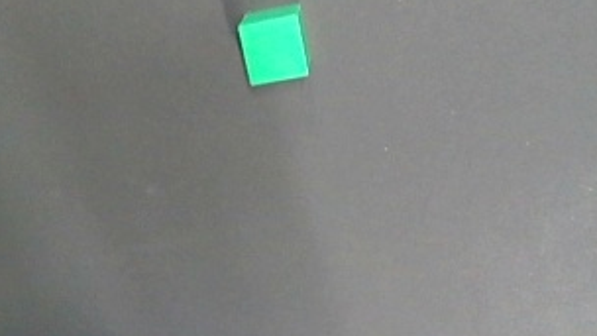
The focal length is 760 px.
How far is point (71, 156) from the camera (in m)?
0.518
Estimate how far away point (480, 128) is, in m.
0.486
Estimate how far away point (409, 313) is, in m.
0.552
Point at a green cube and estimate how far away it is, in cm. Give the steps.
Position in the image: (273, 46)
Endpoints: (267, 10), (280, 82)
Size in the image = sqrt((280 - 267)^2 + (82 - 10)^2) = 73 px
True size ≈ 4.2 cm
Distance from the camera = focal length * true size / size in the image = 760 * 4.2 / 73 = 43.7 cm
